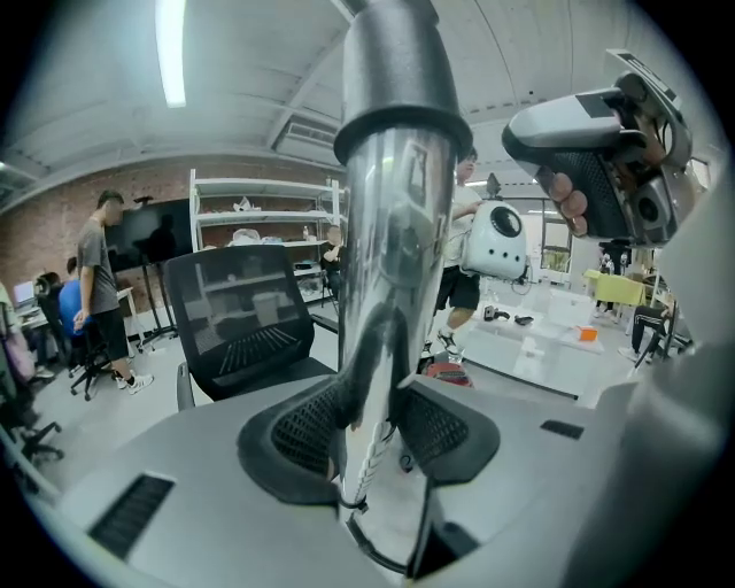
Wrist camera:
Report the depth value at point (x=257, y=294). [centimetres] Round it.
approx. 62 cm

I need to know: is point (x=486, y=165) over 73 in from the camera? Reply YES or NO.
YES

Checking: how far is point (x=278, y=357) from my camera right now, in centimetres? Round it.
approx. 66 cm

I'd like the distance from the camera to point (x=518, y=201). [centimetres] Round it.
approx. 411 cm

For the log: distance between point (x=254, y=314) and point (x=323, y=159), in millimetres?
approx. 3412 mm

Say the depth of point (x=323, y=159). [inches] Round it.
approx. 110 in

